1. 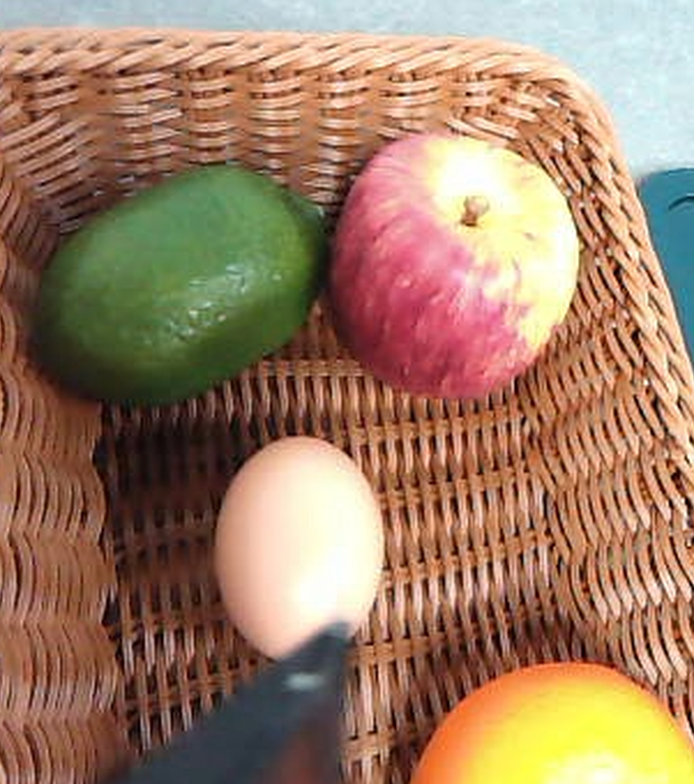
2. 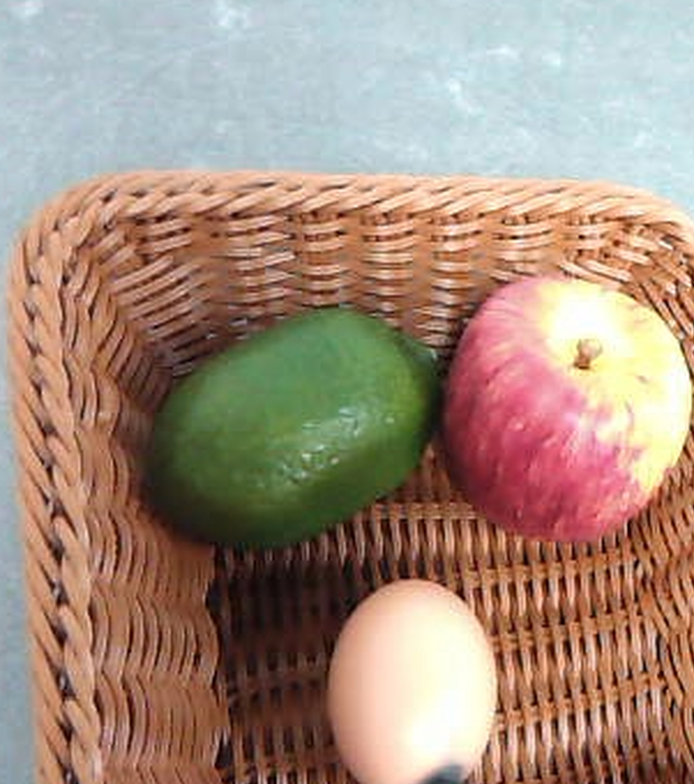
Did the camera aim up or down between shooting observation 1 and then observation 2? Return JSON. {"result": "up"}
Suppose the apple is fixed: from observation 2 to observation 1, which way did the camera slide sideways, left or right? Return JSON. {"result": "right"}
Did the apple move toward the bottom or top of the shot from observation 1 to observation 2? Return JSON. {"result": "bottom"}
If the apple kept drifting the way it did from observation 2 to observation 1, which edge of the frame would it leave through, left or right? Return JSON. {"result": "left"}
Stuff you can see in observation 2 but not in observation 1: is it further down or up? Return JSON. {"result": "up"}
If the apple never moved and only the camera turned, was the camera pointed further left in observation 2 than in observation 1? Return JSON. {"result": "yes"}
